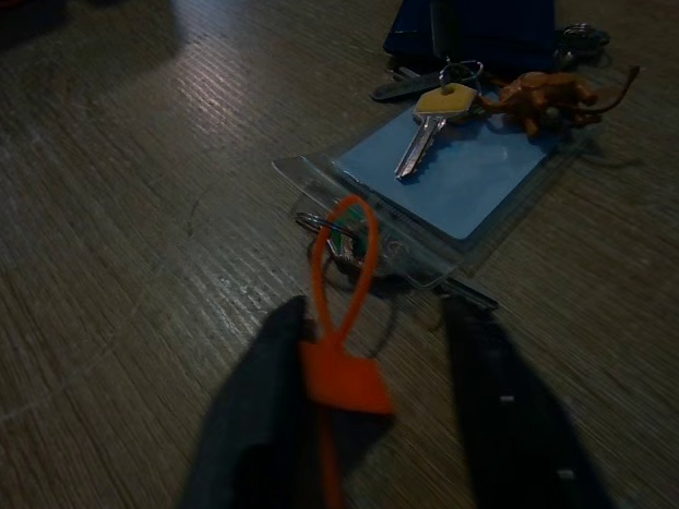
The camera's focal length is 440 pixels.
Report the depth value at the spot at column 402, row 397.
A: 57mm B: 105mm C: 31mm
Answer: B
distance camera the orange loop tag at pixel column 342, row 361
A: 73mm B: 146mm C: 206mm D: 103mm
Answer: D
For the log: distance between the yellow cap at pixel column 445, row 100 and the orange loop tag at pixel column 342, row 361?
A: 104mm B: 152mm C: 224mm
Answer: A
Of the yellow cap at pixel column 445, row 100 and the spot at column 554, row 266, which lies nearer to the camera?
A: the spot at column 554, row 266 B: the yellow cap at pixel column 445, row 100
Answer: A
farther from camera: the spot at column 49, row 131 or the spot at column 337, row 178?
A: the spot at column 49, row 131 B: the spot at column 337, row 178
Answer: A
